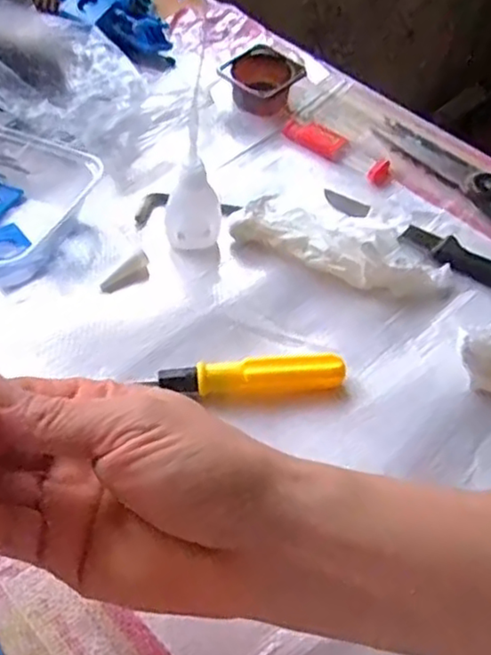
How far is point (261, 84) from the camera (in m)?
0.493
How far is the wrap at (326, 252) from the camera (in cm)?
40.4
